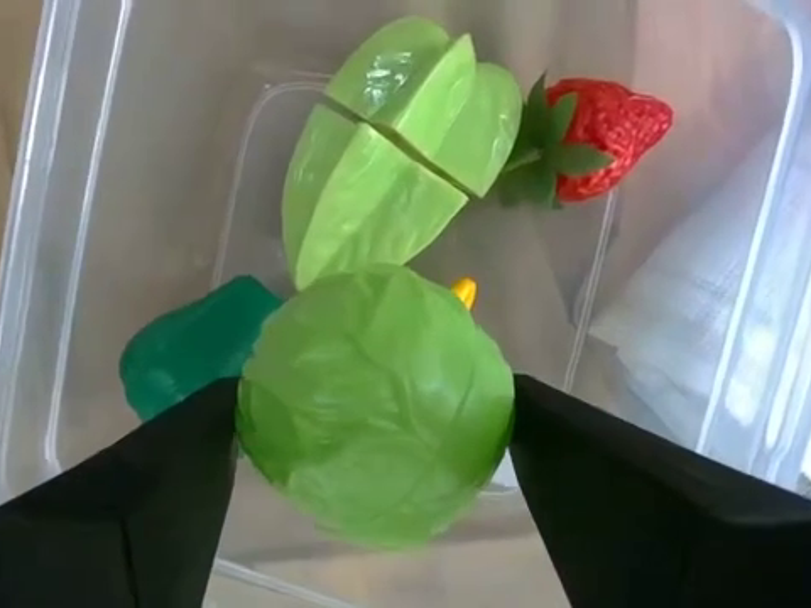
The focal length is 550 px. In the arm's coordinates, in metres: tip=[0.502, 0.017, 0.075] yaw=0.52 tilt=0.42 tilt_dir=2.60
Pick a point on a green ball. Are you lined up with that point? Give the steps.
Green ball: pixel (377, 396)
Where the gripper would land: (379, 398)
Offset right in the picture ≈ 0.003 m
Offset up in the picture ≈ 0.005 m
Picture right, in the arm's axes = (cos(yaw), sin(yaw)) = (cos(0.52), sin(0.52)) = (0.868, 0.497)
Picture up, in the arm's axes = (-sin(yaw), cos(yaw)) = (-0.497, 0.868)
Move = offset right × picture right + offset up × picture up = 0.003 × (0.868, 0.497) + 0.005 × (-0.497, 0.868) = (0.000, 0.006) m
New position = tip + move = (0.502, 0.017) + (0.000, 0.006) = (0.502, 0.023) m
Length of the move = √(0.000² + 0.006²) = 0.006 m
Lined up (within 0.02 m)? 0.006 < 0.02, so yes
